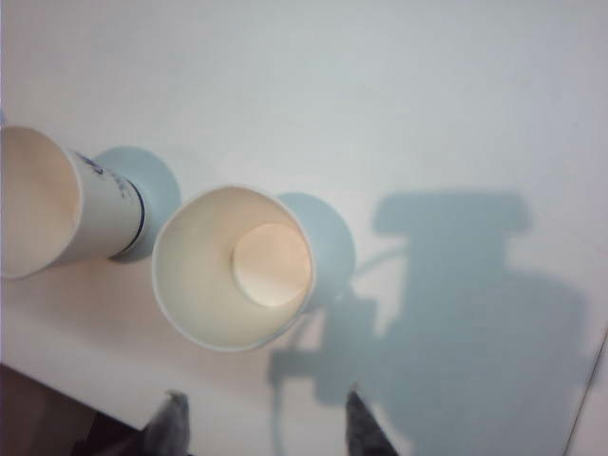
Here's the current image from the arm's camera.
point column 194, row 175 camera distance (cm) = 29
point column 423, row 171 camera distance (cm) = 27
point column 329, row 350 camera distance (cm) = 27
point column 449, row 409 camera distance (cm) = 26
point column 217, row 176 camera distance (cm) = 29
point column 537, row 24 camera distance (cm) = 27
